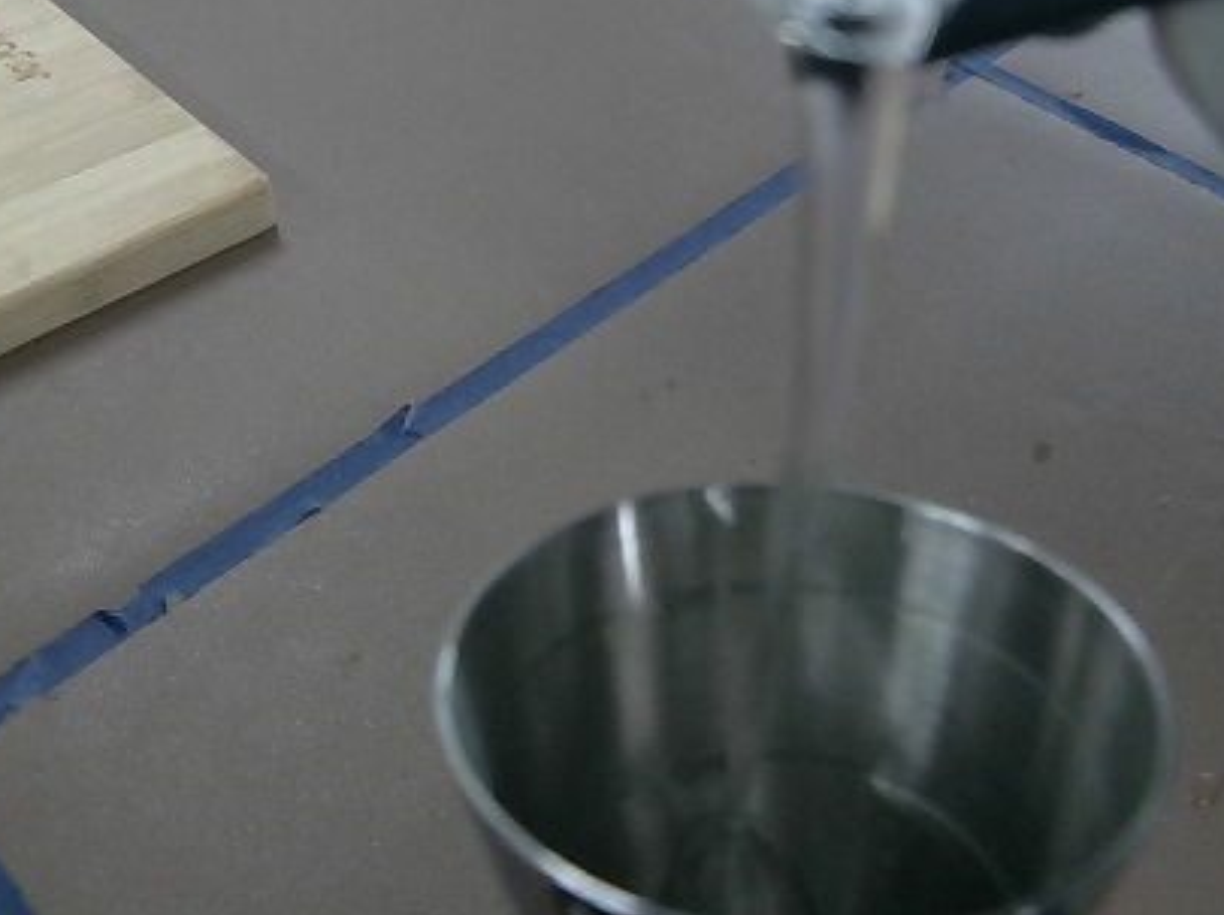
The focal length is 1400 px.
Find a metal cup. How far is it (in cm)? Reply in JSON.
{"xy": [805, 750], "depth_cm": 19.1}
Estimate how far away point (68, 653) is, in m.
0.298
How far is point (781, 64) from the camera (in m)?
0.496
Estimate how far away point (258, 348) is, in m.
0.370
